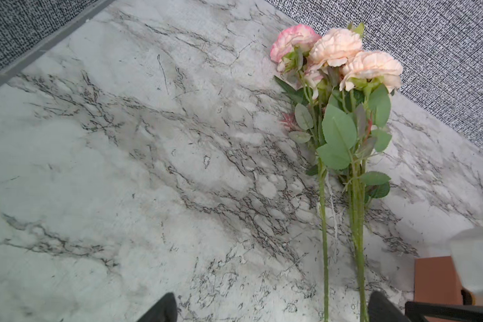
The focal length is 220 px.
Robot, is the bouquets at (338, 137) under 18 inches from your finger tips? yes
